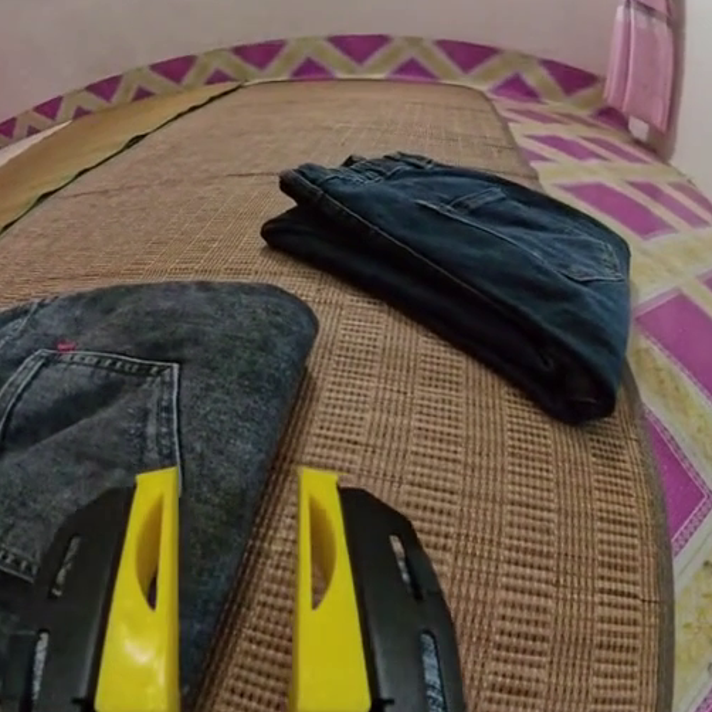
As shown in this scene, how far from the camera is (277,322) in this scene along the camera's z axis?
0.26 metres

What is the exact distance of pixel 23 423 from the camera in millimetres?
199

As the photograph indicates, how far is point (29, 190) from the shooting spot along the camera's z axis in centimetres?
75.0

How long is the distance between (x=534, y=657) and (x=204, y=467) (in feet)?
0.68

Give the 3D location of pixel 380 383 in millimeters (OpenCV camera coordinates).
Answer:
(18, 19, 297)

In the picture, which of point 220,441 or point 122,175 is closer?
point 220,441

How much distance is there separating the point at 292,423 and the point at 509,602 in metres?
0.17

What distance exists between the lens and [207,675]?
0.480ft

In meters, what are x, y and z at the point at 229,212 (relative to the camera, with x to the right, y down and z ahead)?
(-0.155, -0.197, 0.511)

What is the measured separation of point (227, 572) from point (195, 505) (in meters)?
0.04

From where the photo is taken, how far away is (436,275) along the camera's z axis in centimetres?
34.2

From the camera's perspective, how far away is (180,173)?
662 mm

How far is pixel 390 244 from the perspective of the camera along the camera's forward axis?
1.181ft

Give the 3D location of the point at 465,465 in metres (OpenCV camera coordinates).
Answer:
(0.073, 0.066, 0.252)

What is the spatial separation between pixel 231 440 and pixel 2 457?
6.63 inches

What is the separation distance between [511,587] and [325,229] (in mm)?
343

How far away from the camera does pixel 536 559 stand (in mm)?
210

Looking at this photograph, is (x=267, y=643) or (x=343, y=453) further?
(x=343, y=453)

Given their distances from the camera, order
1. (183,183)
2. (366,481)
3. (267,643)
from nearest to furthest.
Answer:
1. (267,643)
2. (366,481)
3. (183,183)

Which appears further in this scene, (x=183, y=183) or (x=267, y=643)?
(x=183, y=183)

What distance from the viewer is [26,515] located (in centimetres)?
15.8

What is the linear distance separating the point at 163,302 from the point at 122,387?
70mm

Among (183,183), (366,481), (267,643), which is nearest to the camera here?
(267,643)
